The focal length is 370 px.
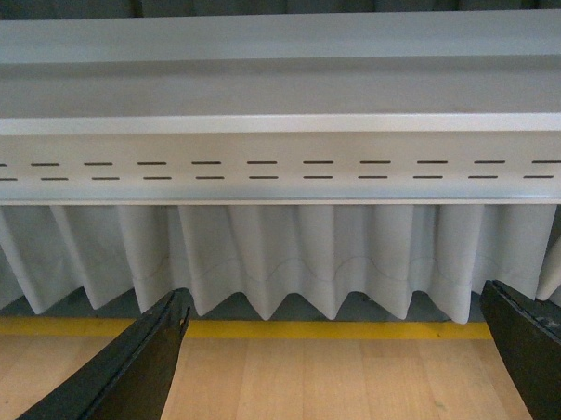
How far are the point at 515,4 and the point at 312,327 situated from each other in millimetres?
695

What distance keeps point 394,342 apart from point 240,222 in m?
0.411

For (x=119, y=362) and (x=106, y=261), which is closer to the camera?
(x=119, y=362)

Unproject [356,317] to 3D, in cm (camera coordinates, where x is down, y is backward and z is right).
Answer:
(24.0, -82.1, 16.9)

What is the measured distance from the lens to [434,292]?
0.782 metres

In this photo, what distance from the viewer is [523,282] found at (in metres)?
0.709

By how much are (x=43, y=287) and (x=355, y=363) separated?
27.35 inches

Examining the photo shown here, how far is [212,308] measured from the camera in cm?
81.1

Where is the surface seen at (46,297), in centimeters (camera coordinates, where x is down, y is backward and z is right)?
(19.1, -81.1, -51.1)

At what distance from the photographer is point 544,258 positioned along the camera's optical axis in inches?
27.77

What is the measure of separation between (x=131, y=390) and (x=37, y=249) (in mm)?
866

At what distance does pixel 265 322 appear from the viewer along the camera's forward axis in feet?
2.709

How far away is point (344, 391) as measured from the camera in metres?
0.687

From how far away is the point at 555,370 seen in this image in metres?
0.073

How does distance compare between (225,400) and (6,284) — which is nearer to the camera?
(225,400)

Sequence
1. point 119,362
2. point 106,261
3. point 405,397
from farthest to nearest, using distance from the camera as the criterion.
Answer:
point 106,261 → point 405,397 → point 119,362

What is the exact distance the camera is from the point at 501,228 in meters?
0.697

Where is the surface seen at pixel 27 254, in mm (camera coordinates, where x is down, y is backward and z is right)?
(93, -778, -530)

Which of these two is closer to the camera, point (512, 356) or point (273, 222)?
point (512, 356)

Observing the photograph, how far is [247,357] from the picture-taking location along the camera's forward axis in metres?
0.749

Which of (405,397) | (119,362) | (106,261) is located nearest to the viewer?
(119,362)

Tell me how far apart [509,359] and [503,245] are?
722 mm

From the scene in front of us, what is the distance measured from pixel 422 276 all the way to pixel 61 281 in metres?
0.811
